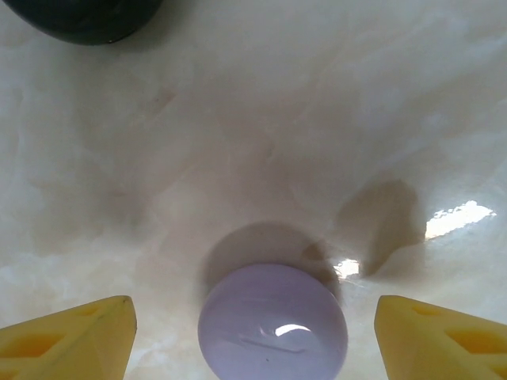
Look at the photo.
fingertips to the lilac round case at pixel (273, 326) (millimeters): 7
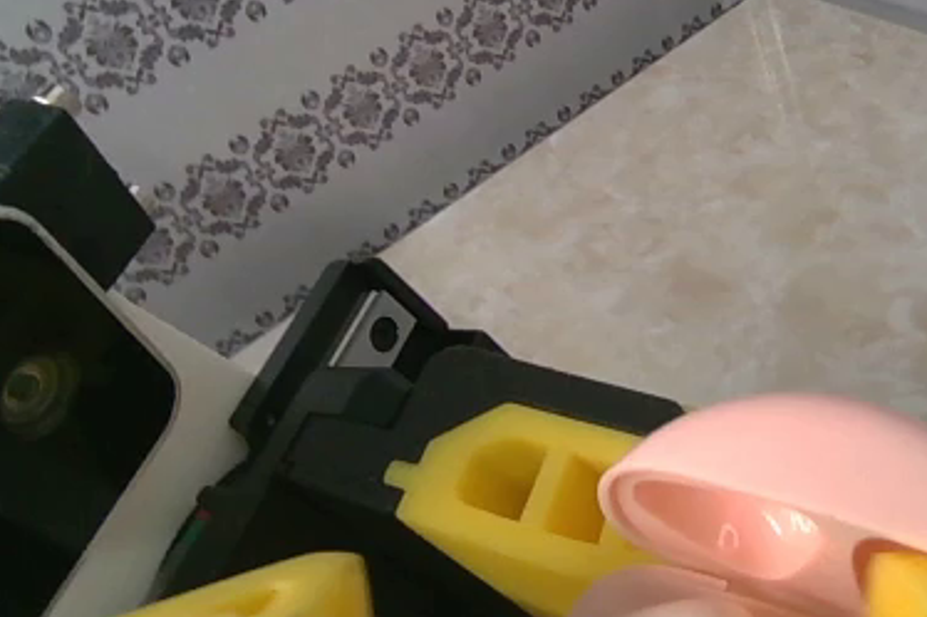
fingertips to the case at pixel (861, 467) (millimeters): 26
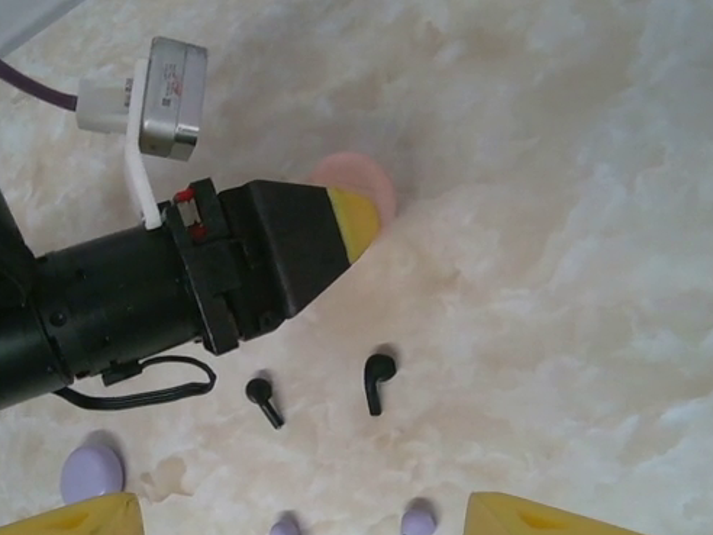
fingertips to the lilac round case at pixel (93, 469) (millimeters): 325
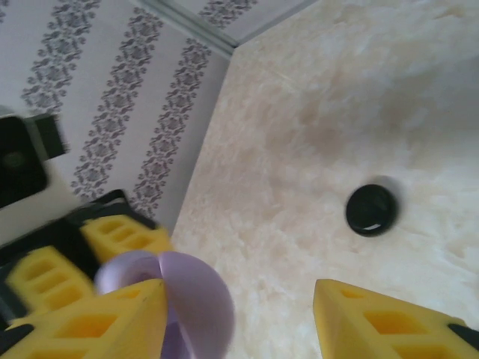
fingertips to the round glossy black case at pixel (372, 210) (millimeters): 203
